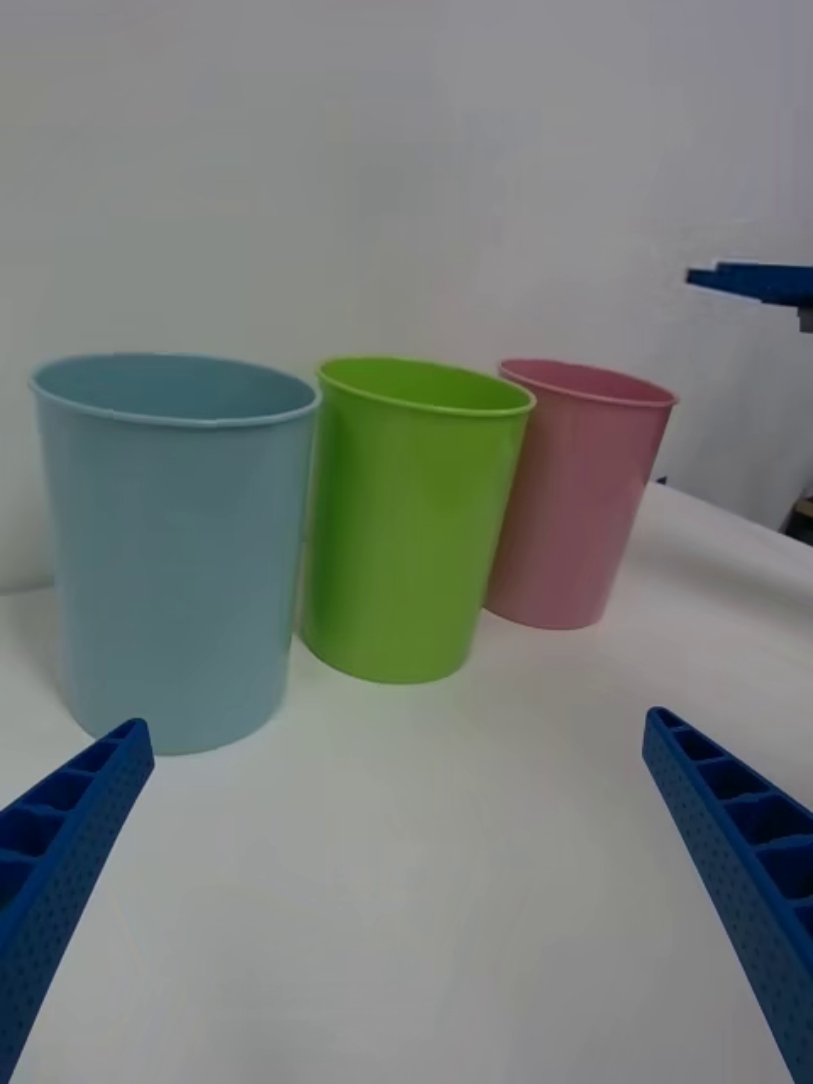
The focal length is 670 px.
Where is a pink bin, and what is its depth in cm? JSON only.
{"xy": [585, 461], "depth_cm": 52.2}
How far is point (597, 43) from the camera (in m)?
0.631
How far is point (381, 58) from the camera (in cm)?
51.5
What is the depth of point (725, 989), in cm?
31.3
